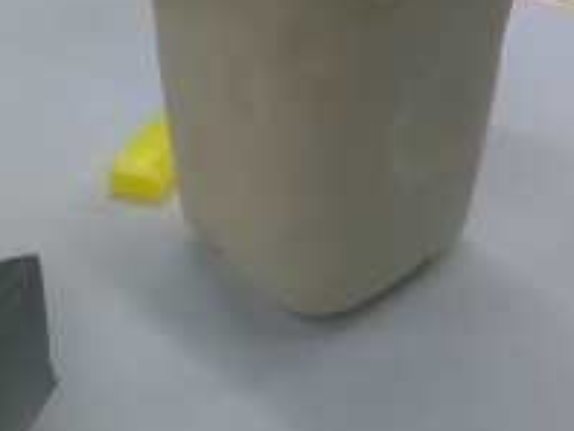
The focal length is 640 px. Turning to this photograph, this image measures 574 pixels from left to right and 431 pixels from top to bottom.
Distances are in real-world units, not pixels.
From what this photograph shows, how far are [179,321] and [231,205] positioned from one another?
0.042m

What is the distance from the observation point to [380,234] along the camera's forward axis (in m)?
0.177

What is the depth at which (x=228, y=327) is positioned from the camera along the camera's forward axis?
0.193 m

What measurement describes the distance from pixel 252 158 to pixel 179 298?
6.3 cm

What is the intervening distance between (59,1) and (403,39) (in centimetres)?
37.3

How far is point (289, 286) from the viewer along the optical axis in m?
0.180

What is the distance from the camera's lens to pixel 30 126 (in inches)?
11.83

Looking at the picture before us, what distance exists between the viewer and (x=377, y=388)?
0.174 m

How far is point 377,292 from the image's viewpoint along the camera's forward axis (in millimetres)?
192

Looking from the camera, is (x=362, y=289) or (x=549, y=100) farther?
(x=549, y=100)

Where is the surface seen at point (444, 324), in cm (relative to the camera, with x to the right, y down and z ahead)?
(4.8, 3.3, 19.3)

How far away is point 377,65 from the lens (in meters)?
0.145

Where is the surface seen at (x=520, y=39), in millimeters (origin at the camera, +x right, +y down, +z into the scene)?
(133, -101, 371)

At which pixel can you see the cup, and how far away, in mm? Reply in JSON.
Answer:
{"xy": [333, 82], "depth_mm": 142}

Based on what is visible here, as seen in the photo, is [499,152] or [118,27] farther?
[118,27]

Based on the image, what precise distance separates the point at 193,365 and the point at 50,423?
4.2 cm

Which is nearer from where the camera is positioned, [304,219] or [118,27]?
[304,219]

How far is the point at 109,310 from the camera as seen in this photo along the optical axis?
0.200m

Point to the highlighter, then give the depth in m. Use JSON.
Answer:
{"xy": [147, 161], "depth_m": 0.247}
